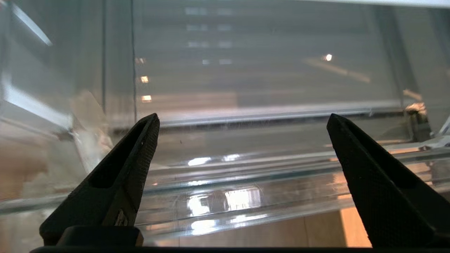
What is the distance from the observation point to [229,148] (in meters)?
0.302

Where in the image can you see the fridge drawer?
(246, 168)

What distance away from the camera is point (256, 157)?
308 mm
